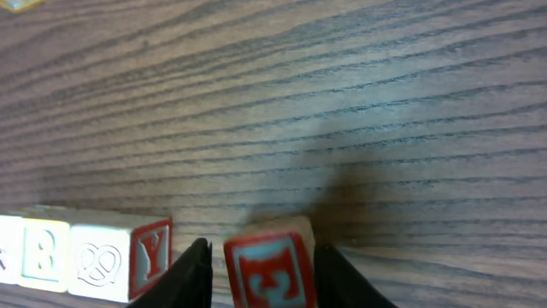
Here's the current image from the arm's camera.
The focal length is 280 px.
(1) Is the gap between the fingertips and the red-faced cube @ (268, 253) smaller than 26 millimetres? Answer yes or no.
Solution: yes
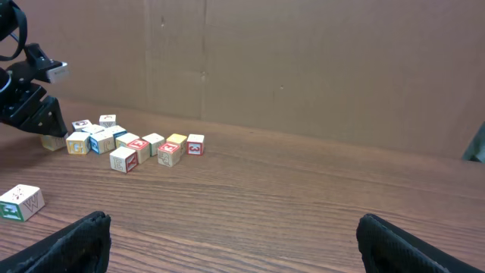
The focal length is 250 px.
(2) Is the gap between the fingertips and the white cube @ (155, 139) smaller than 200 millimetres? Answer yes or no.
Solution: no
